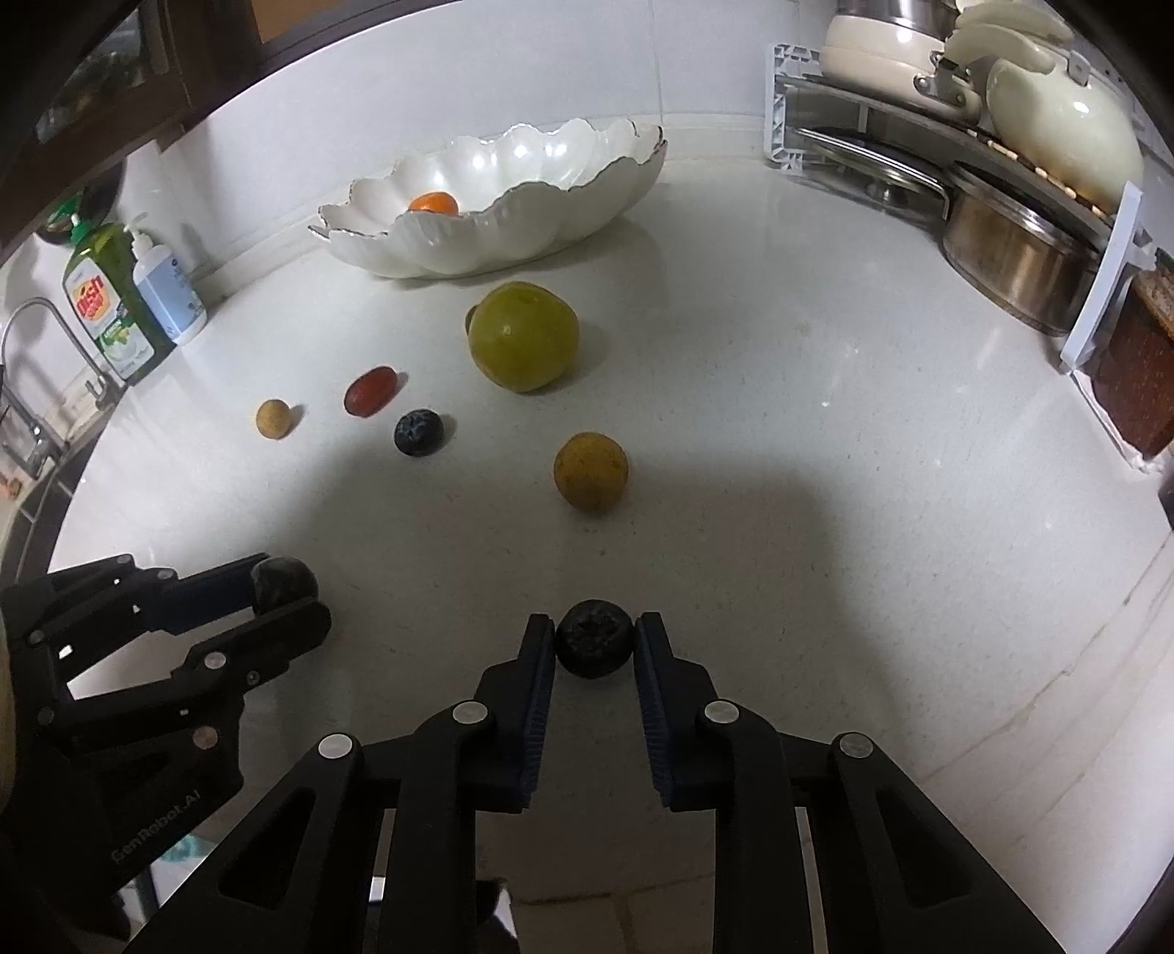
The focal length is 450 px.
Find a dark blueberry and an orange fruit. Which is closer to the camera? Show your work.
Dark blueberry: pixel (596, 634), depth: about 11.5 cm
Orange fruit: pixel (446, 203), depth: about 29.7 cm
Depths: 11.5 < 29.7
Closer: dark blueberry
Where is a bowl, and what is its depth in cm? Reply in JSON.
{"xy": [532, 190], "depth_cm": 19.4}
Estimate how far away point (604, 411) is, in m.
0.19
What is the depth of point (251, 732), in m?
0.12
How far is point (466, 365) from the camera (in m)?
0.22
